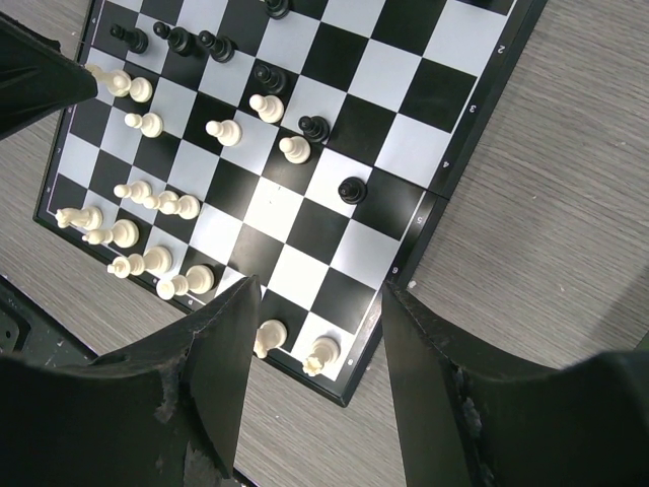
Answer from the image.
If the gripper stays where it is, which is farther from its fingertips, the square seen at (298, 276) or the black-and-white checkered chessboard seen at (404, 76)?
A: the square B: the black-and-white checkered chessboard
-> B
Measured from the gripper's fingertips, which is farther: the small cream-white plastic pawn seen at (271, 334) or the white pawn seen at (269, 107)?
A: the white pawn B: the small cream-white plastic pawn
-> A
